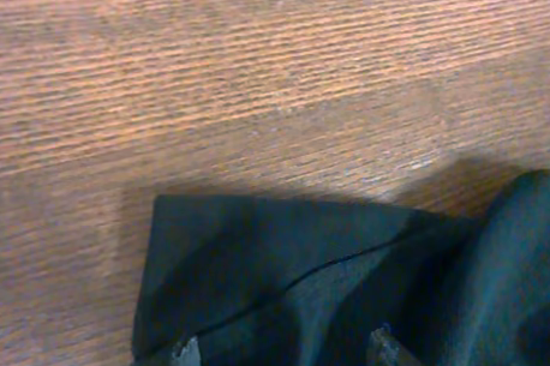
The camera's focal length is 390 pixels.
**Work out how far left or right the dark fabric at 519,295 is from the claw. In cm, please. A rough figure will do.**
For the dark fabric at 519,295: 8 cm to the right.

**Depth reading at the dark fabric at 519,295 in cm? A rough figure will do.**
The depth is 14 cm.

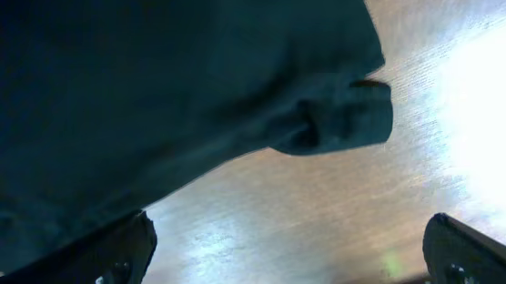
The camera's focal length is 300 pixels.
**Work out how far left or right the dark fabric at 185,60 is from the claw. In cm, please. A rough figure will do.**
For the dark fabric at 185,60: 9 cm to the left.

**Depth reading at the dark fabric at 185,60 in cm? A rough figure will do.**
The depth is 24 cm.

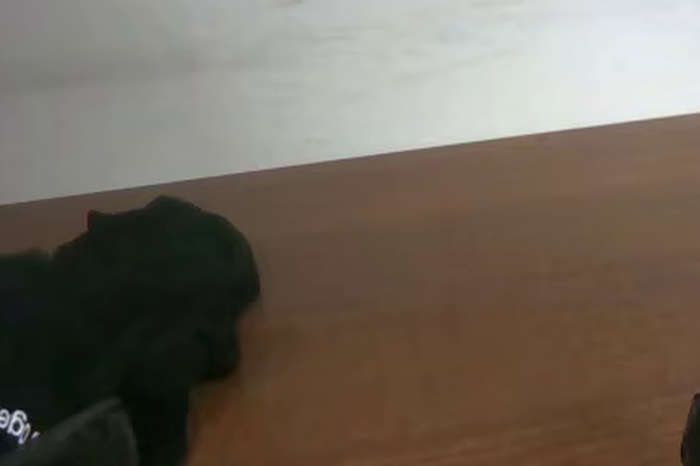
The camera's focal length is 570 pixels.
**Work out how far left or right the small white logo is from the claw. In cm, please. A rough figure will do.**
For the small white logo: 19 cm to the left.

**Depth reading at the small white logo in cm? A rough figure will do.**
The depth is 26 cm.

